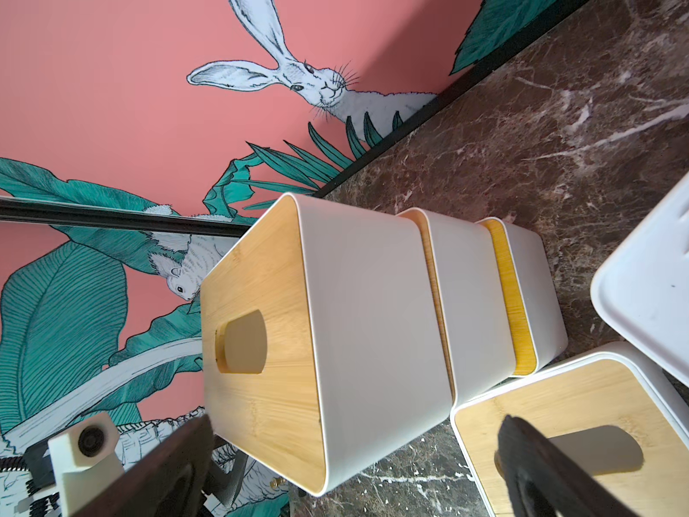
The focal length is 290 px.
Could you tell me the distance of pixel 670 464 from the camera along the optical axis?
0.612 ft

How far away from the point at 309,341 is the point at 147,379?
28.35 inches

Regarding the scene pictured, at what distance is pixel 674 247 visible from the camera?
17.3cm

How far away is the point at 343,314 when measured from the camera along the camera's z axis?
13.6 cm

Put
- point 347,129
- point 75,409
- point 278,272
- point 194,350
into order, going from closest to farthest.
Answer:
point 278,272 < point 347,129 < point 75,409 < point 194,350

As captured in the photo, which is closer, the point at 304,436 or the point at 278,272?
the point at 304,436

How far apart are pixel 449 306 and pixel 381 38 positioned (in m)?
0.308

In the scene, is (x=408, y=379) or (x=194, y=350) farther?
(x=194, y=350)

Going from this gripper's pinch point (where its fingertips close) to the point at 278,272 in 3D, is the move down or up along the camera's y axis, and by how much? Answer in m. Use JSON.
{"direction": "up", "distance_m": 0.046}

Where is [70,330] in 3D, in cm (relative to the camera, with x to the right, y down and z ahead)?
(-56.2, 13.9, 60.5)

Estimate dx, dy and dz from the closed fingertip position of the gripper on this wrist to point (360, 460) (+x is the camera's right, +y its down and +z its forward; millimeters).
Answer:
(4, 28, 29)

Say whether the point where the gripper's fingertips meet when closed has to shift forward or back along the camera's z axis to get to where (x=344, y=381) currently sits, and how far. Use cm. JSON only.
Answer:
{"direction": "forward", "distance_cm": 3.3}

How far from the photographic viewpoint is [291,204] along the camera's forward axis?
14.0 cm

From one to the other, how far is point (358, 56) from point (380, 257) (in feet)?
1.011

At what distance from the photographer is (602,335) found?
26.0 cm

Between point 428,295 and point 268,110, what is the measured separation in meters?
0.383

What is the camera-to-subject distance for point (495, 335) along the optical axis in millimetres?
216

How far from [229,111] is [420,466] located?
0.563 metres

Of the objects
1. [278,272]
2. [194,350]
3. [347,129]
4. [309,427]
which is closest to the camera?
[309,427]

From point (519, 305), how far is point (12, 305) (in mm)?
848

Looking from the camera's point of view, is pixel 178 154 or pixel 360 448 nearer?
pixel 360 448

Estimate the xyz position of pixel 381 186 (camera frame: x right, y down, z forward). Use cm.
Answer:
(6.4, -11.3, 49.4)

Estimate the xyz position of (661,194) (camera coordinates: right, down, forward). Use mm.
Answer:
(264, -50, 235)

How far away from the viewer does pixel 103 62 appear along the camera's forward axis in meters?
0.348

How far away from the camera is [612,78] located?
26.2 cm

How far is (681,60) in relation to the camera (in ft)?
0.753

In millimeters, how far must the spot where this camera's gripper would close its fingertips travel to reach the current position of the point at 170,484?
52
